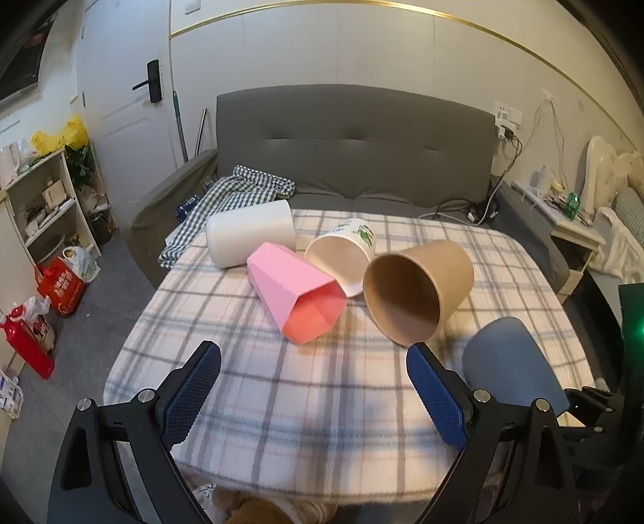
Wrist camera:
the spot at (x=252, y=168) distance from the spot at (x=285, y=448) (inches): 39
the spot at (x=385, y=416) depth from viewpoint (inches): 7
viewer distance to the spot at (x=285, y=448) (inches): 6
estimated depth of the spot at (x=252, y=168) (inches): 37
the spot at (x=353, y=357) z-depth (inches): 8
